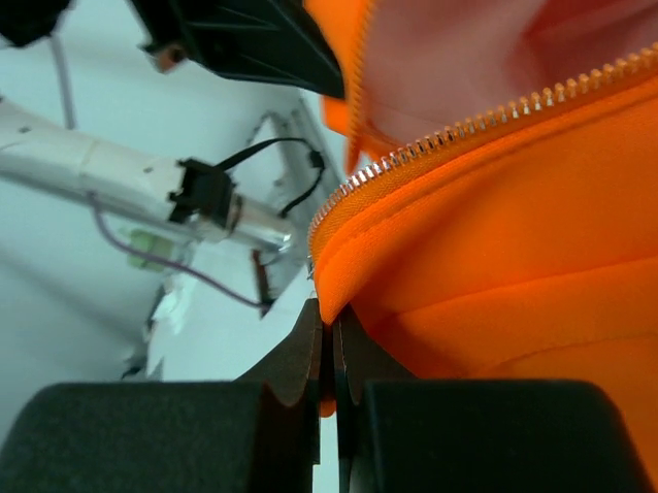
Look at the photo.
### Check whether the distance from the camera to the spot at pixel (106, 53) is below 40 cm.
nope

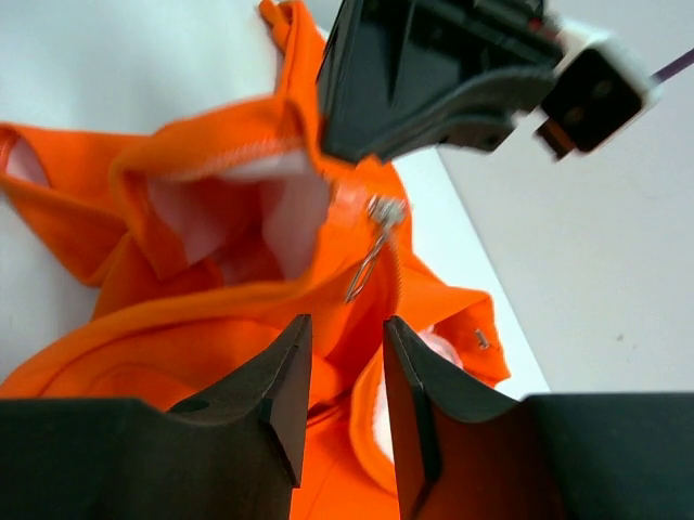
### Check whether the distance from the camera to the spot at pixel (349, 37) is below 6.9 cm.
nope

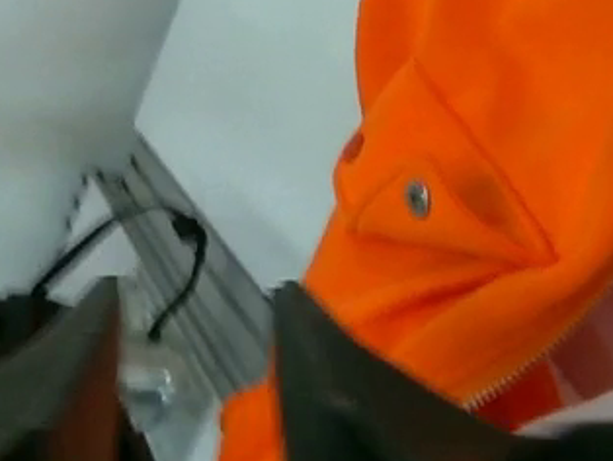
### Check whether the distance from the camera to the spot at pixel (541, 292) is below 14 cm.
nope

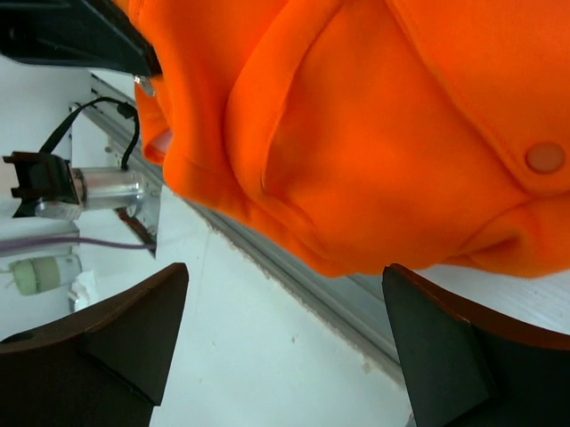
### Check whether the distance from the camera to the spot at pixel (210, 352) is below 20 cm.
nope

